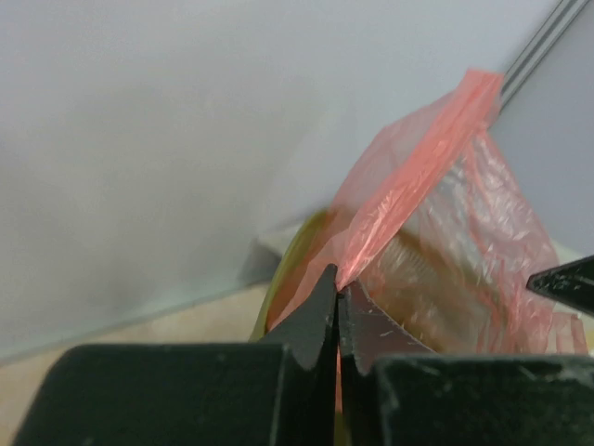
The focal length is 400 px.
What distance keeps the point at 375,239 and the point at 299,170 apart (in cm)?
43.6

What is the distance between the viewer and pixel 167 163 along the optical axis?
435mm

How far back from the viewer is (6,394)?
17.77 inches

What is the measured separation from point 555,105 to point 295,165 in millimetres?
462

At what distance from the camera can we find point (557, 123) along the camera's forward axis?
0.637 metres

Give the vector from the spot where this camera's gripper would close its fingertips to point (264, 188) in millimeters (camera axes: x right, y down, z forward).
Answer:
(-59, -67, 408)

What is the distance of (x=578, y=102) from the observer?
60.6cm

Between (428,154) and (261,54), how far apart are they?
0.283m

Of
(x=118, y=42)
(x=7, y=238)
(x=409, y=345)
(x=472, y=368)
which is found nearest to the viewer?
(x=472, y=368)

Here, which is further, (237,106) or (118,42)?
(237,106)

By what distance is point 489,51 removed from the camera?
602 mm

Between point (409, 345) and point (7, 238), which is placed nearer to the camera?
point (409, 345)

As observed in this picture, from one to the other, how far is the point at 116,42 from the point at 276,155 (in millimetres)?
234

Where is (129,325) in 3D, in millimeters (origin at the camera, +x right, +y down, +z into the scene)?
(-218, 135, 550)

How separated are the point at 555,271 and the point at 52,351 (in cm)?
52.7

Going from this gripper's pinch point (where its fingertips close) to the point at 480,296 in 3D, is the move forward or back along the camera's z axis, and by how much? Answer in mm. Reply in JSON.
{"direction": "forward", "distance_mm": 175}

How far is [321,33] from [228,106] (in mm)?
122

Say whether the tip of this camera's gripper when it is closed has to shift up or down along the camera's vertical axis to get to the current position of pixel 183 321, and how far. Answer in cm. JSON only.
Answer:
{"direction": "down", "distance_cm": 11.8}

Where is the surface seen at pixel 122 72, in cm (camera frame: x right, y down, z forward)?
(-14.0, -12.2, 34.0)

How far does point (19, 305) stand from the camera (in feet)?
1.551

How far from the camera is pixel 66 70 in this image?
31.7 centimetres

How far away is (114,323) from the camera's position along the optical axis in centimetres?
54.5

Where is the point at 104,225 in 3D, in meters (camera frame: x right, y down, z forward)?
(-0.205, 0.003, 0.452)

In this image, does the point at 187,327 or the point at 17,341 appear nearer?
the point at 17,341

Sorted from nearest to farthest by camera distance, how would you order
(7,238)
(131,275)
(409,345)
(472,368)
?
1. (472,368)
2. (409,345)
3. (7,238)
4. (131,275)

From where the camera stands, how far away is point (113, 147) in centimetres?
38.8

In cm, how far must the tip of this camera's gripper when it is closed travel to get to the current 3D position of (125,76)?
28.5
